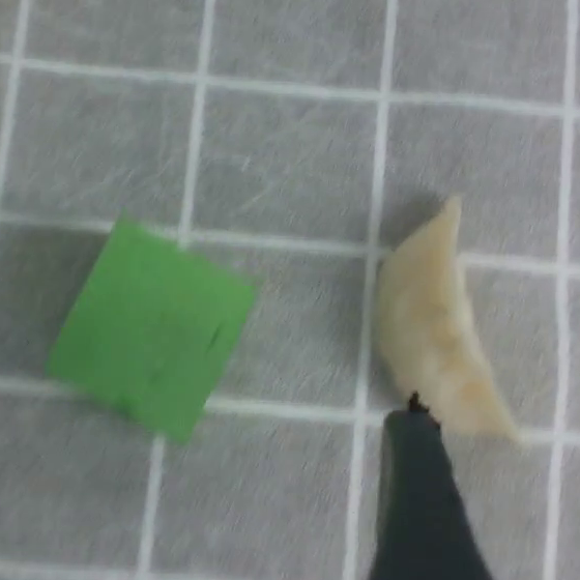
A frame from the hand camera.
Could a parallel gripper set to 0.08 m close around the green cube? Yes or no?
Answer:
yes
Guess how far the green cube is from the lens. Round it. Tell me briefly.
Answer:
It's about 0.20 m away.
